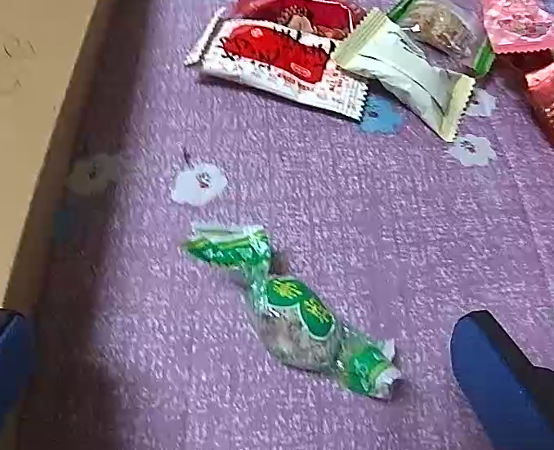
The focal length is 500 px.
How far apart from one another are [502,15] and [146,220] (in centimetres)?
18.3

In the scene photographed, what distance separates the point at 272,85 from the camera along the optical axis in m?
0.189

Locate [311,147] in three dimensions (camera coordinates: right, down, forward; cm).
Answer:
(1.3, -2.8, 18.4)

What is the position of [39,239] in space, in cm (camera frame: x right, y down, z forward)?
(-7.0, 0.6, 13.7)

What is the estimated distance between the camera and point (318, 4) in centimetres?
20.1

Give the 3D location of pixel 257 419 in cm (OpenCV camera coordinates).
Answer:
(-0.5, 5.5, 13.3)

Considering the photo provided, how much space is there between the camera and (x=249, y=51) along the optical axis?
0.192 metres

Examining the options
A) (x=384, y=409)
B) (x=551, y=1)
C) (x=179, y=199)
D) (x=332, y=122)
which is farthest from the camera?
(x=551, y=1)

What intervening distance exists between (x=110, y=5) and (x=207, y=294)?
142mm

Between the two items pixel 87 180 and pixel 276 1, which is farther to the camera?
pixel 276 1

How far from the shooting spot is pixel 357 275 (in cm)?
15.8

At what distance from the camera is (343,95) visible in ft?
0.633

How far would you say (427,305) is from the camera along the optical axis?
15.3 cm

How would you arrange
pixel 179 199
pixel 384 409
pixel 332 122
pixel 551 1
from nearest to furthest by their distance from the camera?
pixel 384 409
pixel 179 199
pixel 332 122
pixel 551 1

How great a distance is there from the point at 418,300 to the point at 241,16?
13.8cm

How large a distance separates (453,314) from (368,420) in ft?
0.143

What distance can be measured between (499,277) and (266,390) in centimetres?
8.5

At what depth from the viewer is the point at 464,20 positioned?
204mm

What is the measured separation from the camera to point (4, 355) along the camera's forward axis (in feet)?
0.300

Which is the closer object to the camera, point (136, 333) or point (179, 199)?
point (136, 333)

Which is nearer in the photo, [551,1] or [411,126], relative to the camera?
[411,126]

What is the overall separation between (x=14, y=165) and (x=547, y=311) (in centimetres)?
19.8

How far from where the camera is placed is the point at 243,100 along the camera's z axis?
0.195 m
